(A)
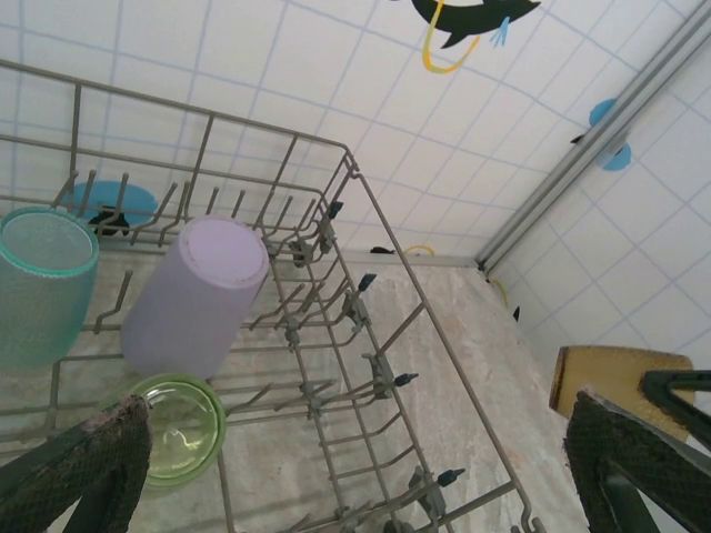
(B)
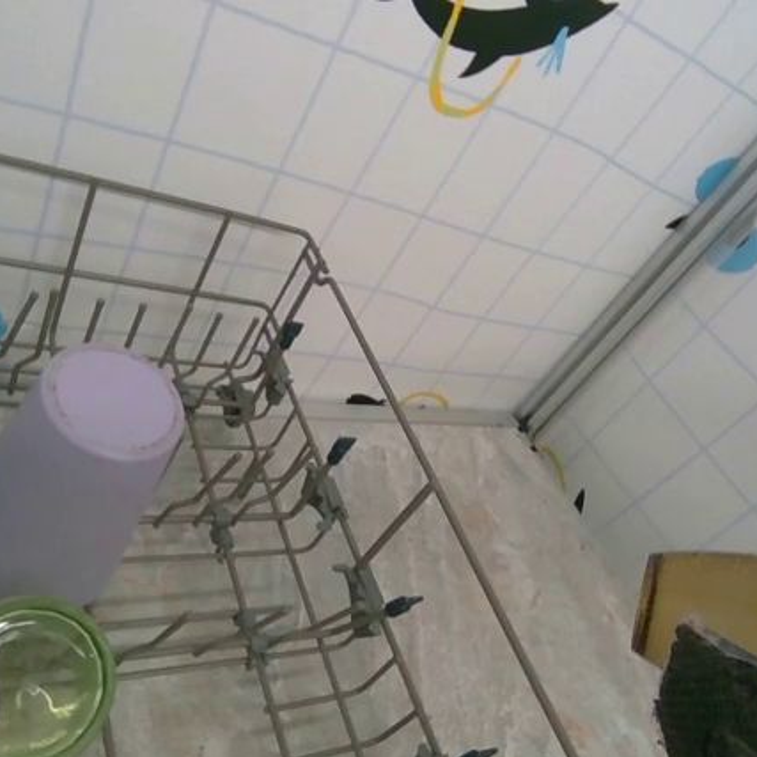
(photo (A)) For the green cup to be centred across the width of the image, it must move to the right.
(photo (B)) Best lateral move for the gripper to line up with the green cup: left.
